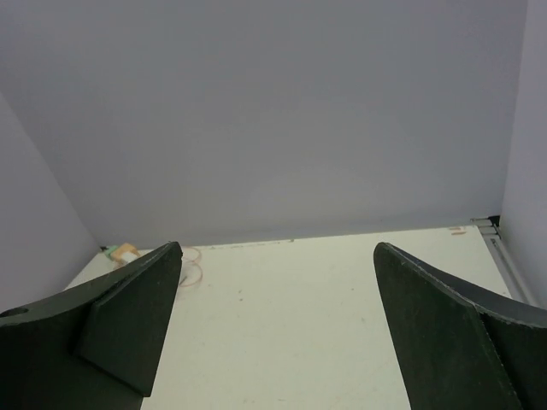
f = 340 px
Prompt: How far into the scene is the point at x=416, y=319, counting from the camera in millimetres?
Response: 105 millimetres

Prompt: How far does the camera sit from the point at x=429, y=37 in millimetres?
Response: 610 millimetres

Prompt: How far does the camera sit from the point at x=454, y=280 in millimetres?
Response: 100 millimetres

